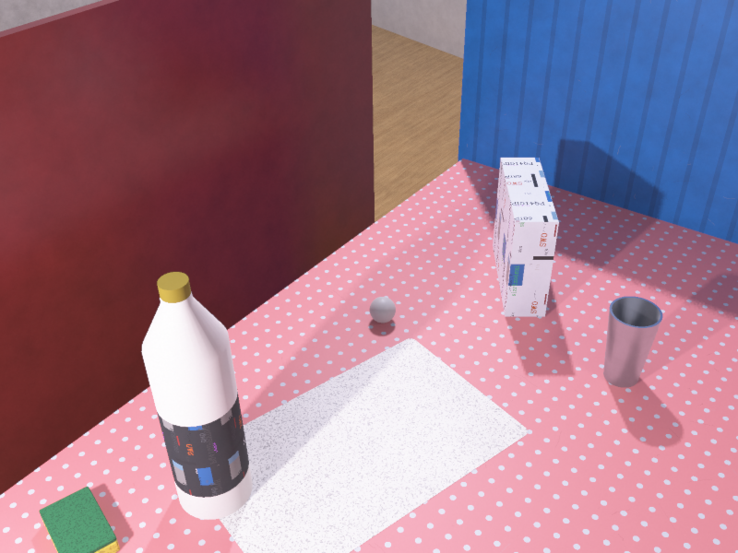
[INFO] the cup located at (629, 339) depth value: 39.6 inches
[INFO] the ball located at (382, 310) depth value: 45.7 inches
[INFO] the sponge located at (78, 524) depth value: 34.3 inches
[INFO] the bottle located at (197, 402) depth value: 31.2 inches
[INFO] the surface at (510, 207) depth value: 44.7 inches
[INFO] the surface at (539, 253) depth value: 44.2 inches
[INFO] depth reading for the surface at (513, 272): 45.0 inches
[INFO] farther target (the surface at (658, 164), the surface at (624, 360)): the surface at (658, 164)
